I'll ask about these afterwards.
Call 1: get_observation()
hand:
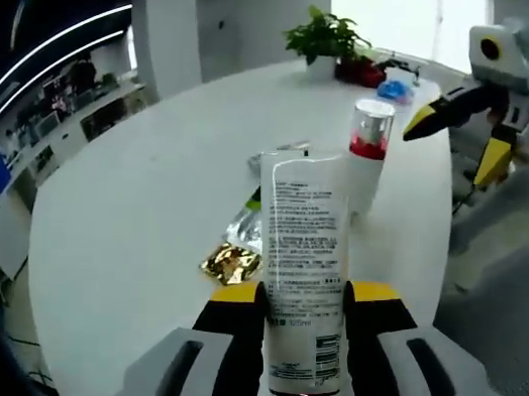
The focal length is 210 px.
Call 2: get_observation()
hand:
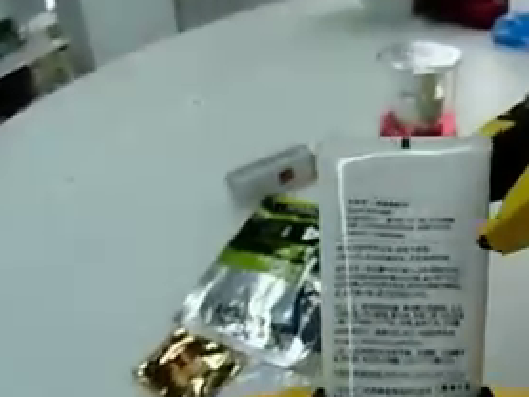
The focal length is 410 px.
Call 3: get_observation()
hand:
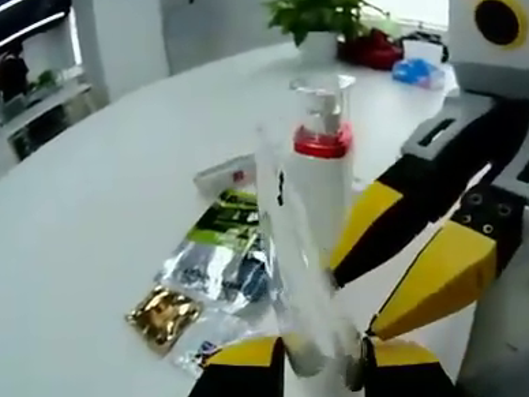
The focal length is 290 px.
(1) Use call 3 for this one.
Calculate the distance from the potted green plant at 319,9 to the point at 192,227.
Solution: 80.1 centimetres
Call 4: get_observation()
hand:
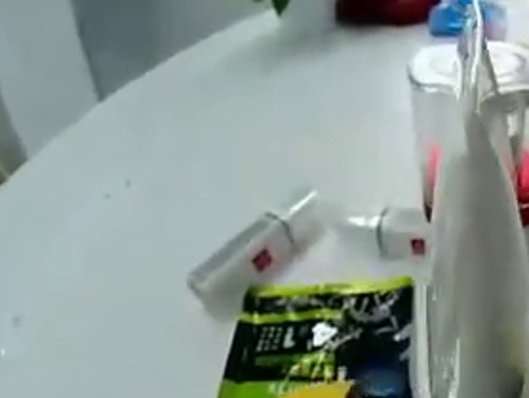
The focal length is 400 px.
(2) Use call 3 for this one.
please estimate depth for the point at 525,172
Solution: 7.4 centimetres
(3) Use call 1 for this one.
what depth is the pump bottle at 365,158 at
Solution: 18.3 centimetres
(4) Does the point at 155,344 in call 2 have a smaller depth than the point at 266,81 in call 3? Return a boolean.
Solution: True
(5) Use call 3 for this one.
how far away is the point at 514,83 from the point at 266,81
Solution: 79.3 centimetres
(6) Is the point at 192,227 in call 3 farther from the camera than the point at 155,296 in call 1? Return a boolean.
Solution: True
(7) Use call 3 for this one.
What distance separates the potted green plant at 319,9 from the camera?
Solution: 76.3 centimetres
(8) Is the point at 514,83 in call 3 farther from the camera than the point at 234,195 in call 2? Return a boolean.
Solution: False
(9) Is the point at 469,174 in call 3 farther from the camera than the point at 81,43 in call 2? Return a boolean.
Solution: False
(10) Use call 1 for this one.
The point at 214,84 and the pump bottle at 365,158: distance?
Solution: 105.2 centimetres
